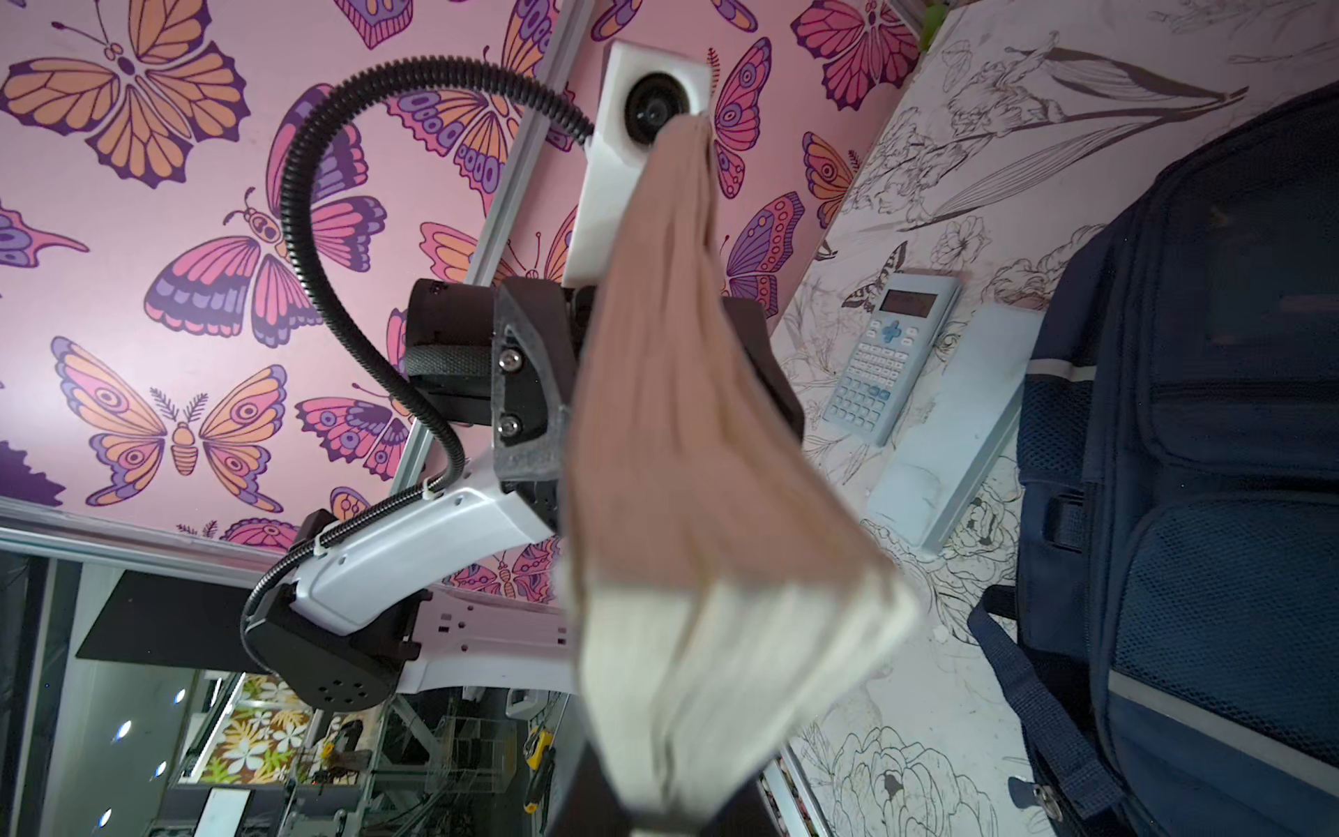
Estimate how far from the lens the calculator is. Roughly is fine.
Around 19 in.
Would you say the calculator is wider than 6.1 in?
No.
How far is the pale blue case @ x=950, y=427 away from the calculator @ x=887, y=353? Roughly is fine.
Around 4 in.
